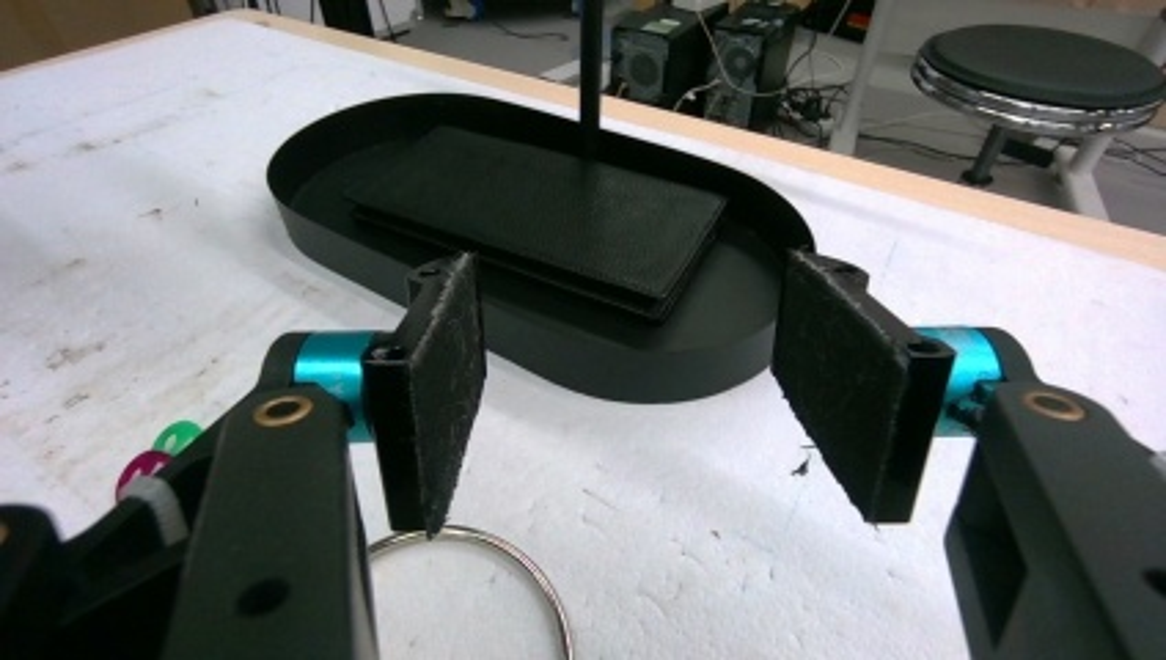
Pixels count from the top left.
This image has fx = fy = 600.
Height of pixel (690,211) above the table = 2.2 cm
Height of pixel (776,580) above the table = 0.0 cm
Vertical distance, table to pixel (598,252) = 2.0 cm
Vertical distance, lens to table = 18.3 cm
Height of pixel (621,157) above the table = 2.2 cm
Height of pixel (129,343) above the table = 0.0 cm
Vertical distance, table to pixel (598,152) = 2.3 cm
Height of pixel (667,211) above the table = 2.1 cm
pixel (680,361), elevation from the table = 2.5 cm
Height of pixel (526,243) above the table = 2.0 cm
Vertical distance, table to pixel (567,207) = 2.1 cm
